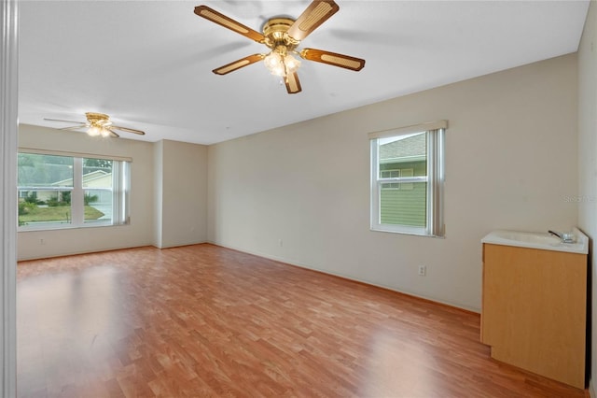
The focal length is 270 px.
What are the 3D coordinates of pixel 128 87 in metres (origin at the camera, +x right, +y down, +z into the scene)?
(-2.05, -1.34, 3.19)

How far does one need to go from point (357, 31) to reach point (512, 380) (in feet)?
9.32

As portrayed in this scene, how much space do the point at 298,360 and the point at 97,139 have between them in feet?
20.8

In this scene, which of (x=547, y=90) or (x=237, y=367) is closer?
(x=237, y=367)

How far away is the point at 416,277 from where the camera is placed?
3.35 meters

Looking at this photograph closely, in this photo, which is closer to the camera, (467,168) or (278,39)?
(278,39)

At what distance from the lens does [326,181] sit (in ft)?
14.3

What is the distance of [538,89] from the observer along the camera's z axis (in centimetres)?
258

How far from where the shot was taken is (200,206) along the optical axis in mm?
6992

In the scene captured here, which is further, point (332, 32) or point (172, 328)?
point (172, 328)

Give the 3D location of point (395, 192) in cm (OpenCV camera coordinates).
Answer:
(134, -8, 365)

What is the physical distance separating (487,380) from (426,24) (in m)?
2.65

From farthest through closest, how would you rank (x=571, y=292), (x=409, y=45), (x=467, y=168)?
(x=467, y=168), (x=409, y=45), (x=571, y=292)

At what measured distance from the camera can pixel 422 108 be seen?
3.32 meters

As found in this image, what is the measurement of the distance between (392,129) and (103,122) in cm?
457

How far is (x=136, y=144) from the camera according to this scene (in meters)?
6.41

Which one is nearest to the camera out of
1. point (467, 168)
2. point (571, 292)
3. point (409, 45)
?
point (571, 292)

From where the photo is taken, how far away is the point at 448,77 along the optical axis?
292 cm

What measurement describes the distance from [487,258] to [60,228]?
7.21 metres

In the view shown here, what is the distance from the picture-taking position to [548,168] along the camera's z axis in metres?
2.53

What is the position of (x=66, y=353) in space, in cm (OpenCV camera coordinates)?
(-190, 127, 218)

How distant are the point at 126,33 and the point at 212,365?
2696 mm

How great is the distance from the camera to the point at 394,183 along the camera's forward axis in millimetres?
3660
